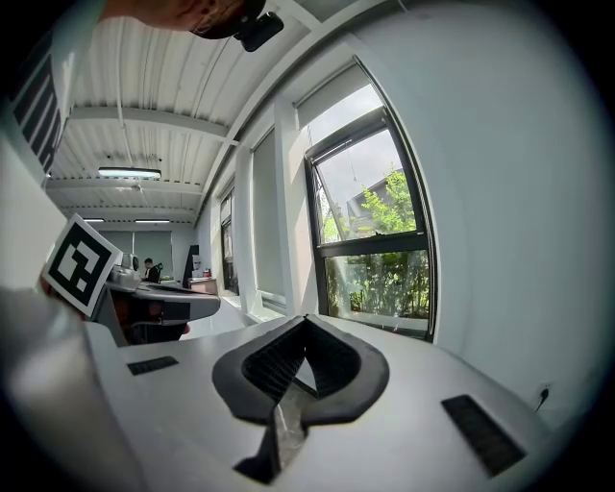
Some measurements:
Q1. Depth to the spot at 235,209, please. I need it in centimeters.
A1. 172.0

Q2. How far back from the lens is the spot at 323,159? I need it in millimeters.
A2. 1138

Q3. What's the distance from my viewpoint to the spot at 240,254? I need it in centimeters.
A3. 161.3

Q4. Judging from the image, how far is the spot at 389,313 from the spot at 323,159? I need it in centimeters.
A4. 130.6

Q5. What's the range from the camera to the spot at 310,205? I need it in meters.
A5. 1.127

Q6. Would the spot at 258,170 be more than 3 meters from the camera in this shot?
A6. no

